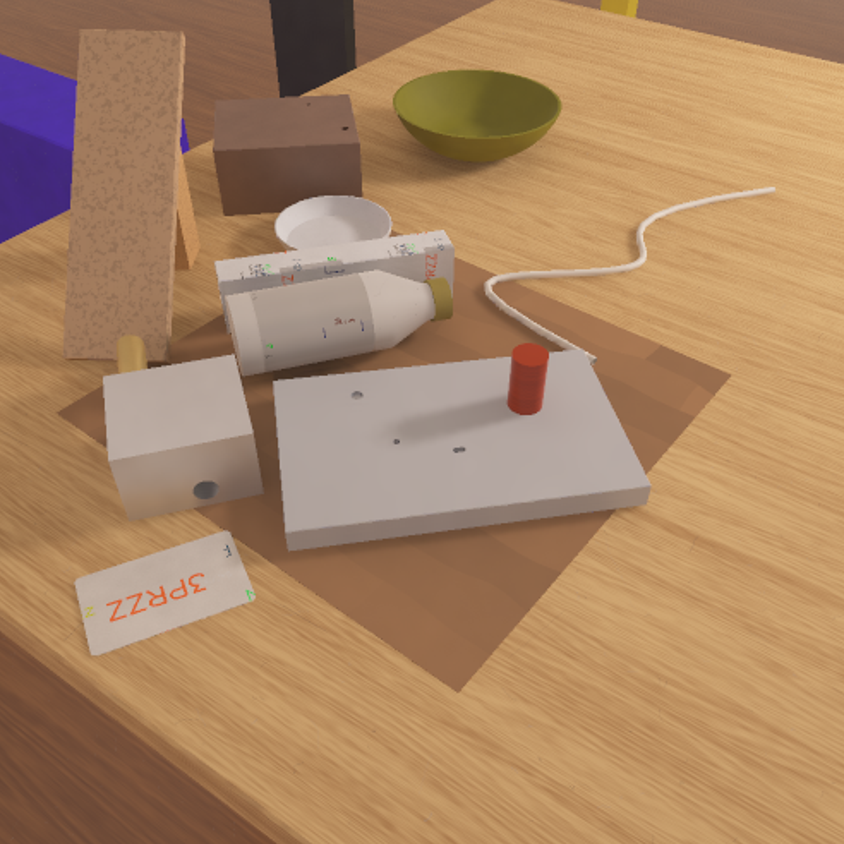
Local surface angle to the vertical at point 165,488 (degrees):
0°
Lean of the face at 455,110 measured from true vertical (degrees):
52°
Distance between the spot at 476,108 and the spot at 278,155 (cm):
26 cm
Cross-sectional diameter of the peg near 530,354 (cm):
2 cm
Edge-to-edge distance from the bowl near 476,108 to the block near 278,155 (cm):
4 cm
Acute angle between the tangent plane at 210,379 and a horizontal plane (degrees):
0°
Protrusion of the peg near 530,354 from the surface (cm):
4 cm
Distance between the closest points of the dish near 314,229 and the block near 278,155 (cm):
1 cm
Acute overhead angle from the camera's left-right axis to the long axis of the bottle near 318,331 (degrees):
18°
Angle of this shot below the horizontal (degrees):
42°
